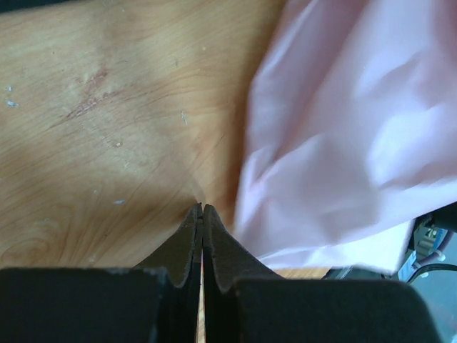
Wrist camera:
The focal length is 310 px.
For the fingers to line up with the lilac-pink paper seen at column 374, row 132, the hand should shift 8 cm right.
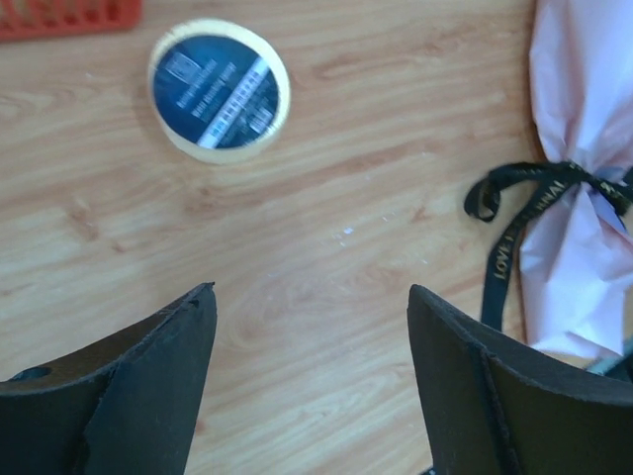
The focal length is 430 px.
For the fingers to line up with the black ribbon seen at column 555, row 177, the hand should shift 23 cm right.
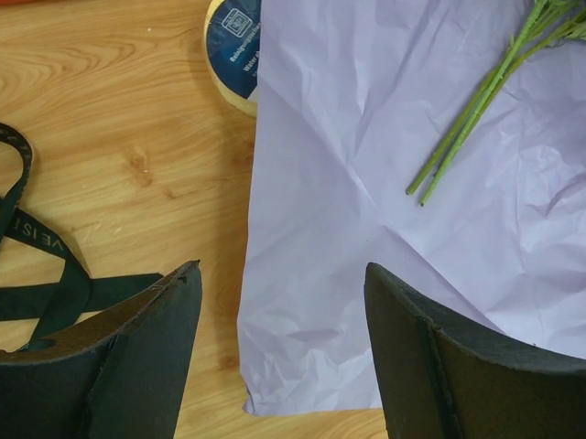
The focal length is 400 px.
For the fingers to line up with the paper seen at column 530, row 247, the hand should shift 23 cm right.
